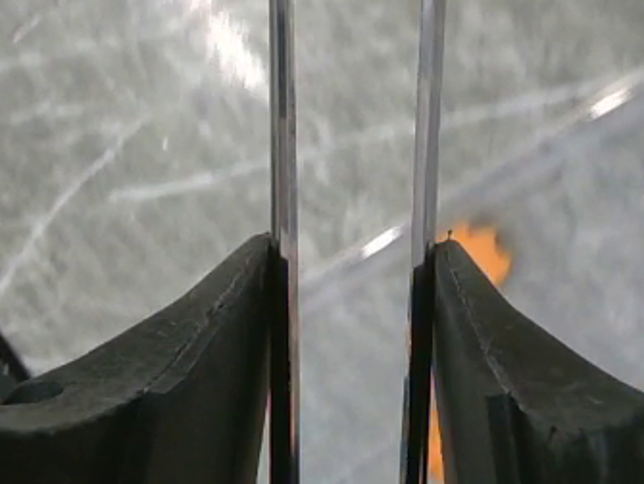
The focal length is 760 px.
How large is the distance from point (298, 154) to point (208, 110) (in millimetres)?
51

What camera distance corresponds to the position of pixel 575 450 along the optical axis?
0.043m

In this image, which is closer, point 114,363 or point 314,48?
point 114,363

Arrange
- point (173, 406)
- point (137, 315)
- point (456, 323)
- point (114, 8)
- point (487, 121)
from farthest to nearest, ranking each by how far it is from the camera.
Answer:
point (137, 315) > point (114, 8) > point (487, 121) > point (456, 323) > point (173, 406)

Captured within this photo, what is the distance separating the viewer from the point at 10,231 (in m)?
0.425

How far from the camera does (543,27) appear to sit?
331mm

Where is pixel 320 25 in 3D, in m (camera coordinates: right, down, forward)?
(-0.001, -0.104, 0.356)

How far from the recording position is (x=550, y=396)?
0.245 feet

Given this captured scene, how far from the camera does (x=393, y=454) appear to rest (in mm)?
400

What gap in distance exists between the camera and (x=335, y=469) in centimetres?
41.0

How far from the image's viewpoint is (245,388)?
0.117 meters

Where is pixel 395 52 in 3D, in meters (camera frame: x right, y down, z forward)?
(0.035, -0.090, 0.350)

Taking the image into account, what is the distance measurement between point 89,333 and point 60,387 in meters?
0.361

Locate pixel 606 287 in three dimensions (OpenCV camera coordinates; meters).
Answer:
(0.135, 0.021, 0.352)

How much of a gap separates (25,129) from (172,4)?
0.351ft

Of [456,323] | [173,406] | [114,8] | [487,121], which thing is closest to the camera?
[173,406]

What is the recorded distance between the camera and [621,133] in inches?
13.12

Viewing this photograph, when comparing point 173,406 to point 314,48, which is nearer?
point 173,406

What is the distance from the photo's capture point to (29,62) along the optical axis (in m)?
0.399

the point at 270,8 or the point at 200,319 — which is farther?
the point at 270,8

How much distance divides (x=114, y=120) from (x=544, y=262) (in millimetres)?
228

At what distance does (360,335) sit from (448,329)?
0.282 metres

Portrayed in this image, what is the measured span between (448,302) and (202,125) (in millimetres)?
291
